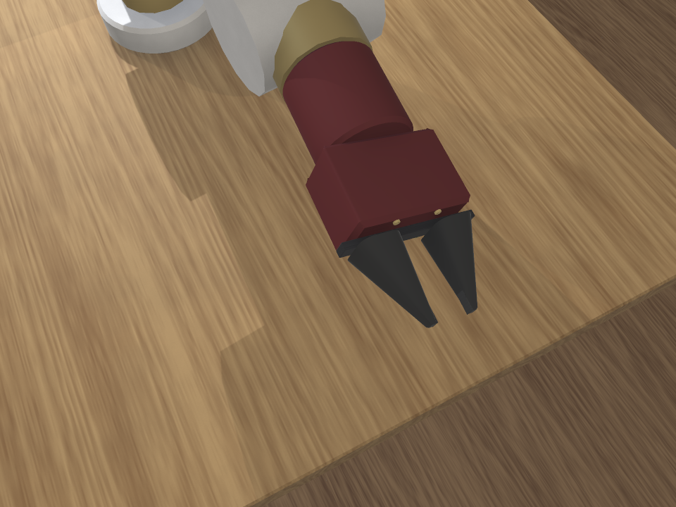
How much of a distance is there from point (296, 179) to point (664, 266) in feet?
1.131

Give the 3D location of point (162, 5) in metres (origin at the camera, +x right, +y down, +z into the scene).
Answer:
(-0.189, -0.267, 0.674)

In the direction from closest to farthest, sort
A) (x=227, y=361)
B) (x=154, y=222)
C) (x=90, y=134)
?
(x=227, y=361)
(x=154, y=222)
(x=90, y=134)

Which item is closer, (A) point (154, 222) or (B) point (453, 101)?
(A) point (154, 222)

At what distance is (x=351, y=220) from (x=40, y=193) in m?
0.370

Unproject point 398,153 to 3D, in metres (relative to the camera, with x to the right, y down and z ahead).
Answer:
(0.041, -0.068, 0.426)

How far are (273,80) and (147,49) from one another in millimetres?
283

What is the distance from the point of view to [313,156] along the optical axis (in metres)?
0.445

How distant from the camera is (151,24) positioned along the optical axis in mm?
670

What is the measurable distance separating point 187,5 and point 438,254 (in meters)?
0.439

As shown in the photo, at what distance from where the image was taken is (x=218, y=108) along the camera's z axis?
65.7 centimetres

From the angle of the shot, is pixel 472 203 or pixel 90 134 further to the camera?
pixel 90 134

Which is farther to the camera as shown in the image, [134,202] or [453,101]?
[453,101]

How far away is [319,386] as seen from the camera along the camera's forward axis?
51.0 cm

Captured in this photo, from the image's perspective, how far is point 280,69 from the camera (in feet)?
1.479

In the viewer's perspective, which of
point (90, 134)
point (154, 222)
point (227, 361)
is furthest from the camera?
point (90, 134)

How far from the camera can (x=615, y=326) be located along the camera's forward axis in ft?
4.760

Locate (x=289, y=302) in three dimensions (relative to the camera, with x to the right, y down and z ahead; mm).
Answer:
(-42, 43, 547)

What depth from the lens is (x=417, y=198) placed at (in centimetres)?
41.3

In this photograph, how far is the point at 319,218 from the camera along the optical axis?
58.8cm

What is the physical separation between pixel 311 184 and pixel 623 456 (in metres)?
1.172

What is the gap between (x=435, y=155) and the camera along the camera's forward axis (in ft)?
1.433

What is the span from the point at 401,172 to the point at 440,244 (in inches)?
2.17
